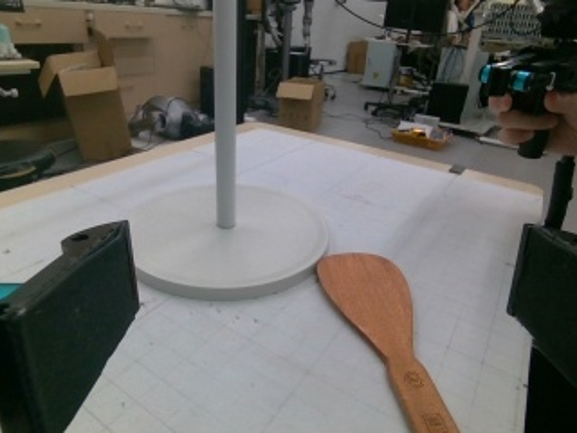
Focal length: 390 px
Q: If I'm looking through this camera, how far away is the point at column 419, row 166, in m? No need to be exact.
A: About 0.64 metres.
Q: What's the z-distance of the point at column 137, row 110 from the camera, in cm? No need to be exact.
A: 254 centimetres, roughly.
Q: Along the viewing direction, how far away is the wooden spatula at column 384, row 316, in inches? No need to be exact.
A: Roughly 12 inches.
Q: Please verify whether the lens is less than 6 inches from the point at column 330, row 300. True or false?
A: False
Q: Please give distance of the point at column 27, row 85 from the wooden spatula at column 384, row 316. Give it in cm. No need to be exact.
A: My estimate is 239 centimetres.
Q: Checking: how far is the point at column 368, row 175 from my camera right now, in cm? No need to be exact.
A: I'd estimate 59 centimetres.
